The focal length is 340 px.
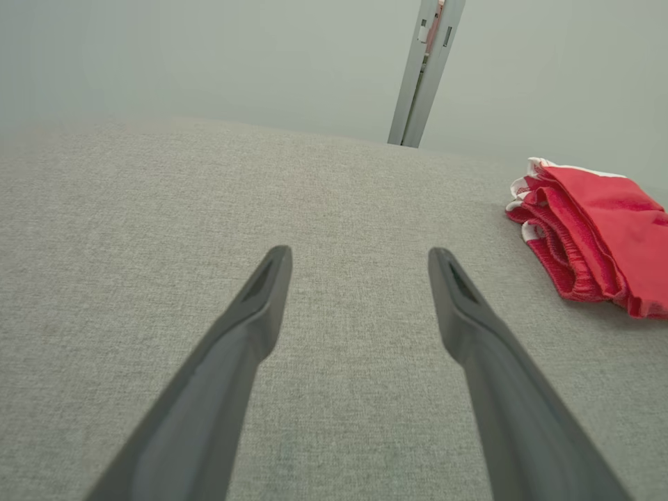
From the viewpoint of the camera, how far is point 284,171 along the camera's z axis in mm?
332

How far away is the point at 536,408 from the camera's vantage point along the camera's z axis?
5.9 cm

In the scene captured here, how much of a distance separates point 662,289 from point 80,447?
354 millimetres

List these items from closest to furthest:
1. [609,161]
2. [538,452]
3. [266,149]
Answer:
1. [538,452]
2. [266,149]
3. [609,161]

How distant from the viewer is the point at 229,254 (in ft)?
0.773

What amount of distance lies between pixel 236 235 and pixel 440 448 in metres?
0.185

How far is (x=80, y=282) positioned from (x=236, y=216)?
0.108 m

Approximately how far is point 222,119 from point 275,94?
128mm

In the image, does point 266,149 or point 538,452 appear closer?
point 538,452

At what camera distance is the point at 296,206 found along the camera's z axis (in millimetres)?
288

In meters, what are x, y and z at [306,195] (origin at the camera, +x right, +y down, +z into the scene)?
(-0.024, -0.050, 0.302)

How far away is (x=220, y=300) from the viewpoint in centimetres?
20.7

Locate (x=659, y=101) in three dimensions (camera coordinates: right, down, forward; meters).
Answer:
(0.753, -0.343, 0.705)

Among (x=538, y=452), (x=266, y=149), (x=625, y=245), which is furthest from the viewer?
(x=266, y=149)

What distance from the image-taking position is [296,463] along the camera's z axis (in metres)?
0.155

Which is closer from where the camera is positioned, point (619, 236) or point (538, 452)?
point (538, 452)

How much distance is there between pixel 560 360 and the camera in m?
0.209

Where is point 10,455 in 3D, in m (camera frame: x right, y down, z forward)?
(-0.136, 0.086, 0.141)

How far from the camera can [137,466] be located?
52 millimetres

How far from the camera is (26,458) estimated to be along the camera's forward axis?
5.57 inches

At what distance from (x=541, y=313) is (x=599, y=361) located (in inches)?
1.75

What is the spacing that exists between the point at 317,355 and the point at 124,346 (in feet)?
0.332

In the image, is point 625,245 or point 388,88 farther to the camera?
point 388,88
